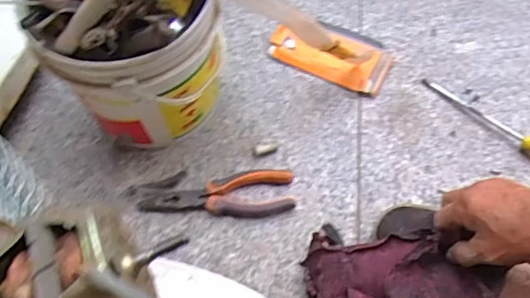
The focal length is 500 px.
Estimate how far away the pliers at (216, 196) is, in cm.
59.9
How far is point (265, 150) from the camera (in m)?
0.632
